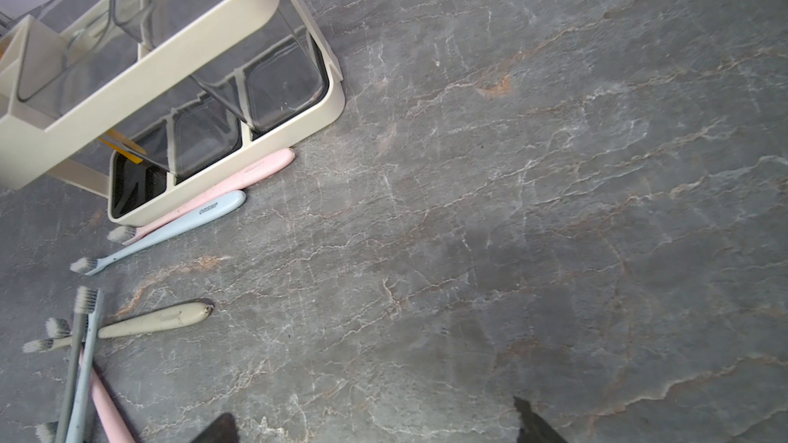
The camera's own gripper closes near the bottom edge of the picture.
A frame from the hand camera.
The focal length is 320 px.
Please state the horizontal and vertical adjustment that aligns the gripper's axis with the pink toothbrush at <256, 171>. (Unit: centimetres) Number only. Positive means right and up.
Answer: [-9.4, 2.8]
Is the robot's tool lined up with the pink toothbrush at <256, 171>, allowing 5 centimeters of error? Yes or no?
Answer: No
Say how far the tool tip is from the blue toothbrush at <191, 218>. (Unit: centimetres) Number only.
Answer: 23.6
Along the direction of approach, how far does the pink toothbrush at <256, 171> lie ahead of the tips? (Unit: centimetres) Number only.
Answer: 18.6
